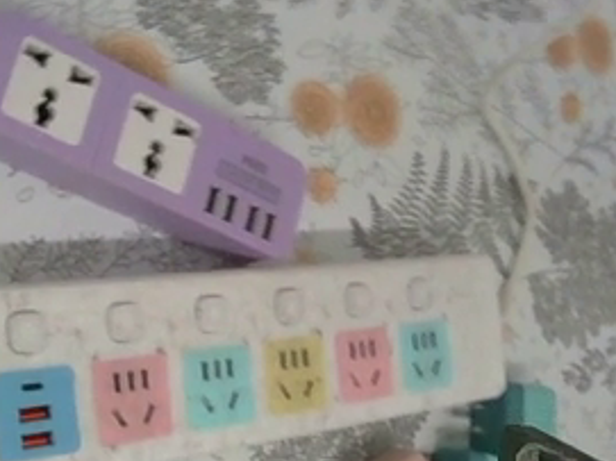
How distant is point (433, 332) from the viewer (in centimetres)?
46.2

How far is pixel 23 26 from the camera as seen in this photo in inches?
13.52

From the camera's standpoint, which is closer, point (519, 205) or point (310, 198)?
point (310, 198)

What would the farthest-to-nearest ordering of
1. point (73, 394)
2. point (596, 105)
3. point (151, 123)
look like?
point (596, 105) > point (151, 123) > point (73, 394)

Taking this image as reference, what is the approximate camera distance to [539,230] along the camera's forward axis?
22.63 inches

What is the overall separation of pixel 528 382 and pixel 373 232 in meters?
0.151

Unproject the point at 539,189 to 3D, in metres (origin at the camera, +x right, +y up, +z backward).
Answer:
(0.143, 0.024, -0.579)

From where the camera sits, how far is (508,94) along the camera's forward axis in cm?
57.0

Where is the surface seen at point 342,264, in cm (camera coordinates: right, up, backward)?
(1.6, -1.7, -43.2)

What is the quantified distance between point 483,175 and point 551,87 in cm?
9.3

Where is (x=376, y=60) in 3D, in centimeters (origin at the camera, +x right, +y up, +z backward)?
(3.5, 9.1, -50.2)

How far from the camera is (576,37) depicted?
62.1cm

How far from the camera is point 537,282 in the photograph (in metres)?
0.568

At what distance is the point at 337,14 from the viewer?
0.488m

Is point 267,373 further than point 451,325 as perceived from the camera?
No

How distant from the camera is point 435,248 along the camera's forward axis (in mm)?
515

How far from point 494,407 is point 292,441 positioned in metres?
0.132

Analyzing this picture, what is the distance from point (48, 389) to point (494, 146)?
1.077ft

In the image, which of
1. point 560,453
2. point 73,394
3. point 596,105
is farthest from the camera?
point 596,105

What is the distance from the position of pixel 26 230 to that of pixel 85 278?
3.3cm

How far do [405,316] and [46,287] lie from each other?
0.624ft

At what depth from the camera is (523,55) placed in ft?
1.914

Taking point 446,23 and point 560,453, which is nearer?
point 560,453
